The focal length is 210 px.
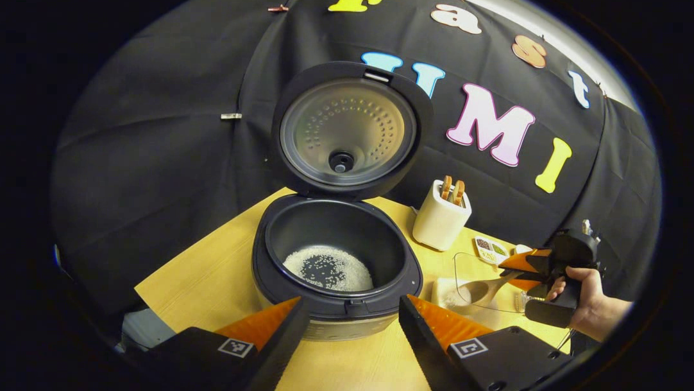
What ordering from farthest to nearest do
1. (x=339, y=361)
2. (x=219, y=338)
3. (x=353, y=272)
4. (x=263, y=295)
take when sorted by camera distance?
(x=353, y=272), (x=339, y=361), (x=263, y=295), (x=219, y=338)

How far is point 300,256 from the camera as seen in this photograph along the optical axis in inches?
13.62

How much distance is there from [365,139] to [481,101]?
65.0 cm

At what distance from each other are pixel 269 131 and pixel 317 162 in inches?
23.33

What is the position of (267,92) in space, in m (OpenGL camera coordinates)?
(-0.344, 0.507, -0.730)

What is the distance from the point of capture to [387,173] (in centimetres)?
35.1

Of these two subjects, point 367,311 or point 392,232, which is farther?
point 392,232

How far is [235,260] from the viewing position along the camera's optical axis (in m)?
0.351

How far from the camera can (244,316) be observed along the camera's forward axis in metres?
0.244

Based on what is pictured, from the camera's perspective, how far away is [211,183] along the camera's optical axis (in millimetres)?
772

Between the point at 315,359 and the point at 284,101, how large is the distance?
0.408 m

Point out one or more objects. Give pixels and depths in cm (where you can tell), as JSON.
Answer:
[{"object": "clear rice tray", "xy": [449, 292]}, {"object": "rice cooker", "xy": [337, 266], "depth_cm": 34.6}]

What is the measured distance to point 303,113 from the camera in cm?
25.9

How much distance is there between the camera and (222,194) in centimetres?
86.0

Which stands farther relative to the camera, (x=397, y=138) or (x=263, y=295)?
(x=397, y=138)

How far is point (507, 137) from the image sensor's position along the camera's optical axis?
611mm

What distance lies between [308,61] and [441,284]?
3.186 feet

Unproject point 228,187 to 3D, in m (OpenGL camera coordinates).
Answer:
(-0.575, 0.053, -0.872)
